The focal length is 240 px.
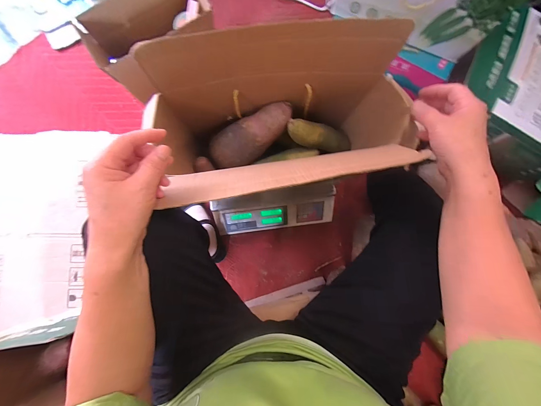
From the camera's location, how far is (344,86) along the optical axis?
0.413m

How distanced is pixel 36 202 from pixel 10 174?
0.103m

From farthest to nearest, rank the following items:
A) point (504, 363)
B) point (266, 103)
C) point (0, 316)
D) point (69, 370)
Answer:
point (0, 316) → point (266, 103) → point (69, 370) → point (504, 363)

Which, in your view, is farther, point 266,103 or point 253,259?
point 253,259

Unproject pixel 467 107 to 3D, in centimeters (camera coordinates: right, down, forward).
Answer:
(23.9, -11.6, 28.7)

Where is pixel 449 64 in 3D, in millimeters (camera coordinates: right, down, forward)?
(459, -355, 606)

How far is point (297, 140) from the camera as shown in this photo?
45.6 centimetres

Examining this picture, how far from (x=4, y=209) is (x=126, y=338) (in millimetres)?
842

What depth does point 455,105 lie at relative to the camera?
11.91 inches

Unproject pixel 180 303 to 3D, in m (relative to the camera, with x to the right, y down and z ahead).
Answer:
(-0.125, 0.139, 0.326)

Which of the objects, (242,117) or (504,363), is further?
(242,117)

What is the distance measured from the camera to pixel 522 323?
22.7 cm

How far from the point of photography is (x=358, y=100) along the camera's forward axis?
44.2 cm

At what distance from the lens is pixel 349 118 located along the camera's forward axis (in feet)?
1.593

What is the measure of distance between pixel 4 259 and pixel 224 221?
0.681m

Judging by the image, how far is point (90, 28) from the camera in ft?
1.755

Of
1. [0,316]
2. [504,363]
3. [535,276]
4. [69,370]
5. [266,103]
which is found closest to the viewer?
[504,363]

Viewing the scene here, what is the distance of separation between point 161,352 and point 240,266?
392mm

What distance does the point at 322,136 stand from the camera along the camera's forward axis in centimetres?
47.5

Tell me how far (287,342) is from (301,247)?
1.226ft

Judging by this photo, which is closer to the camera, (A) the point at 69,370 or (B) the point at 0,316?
(A) the point at 69,370

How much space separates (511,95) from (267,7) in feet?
2.415

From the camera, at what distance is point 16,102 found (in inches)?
28.95
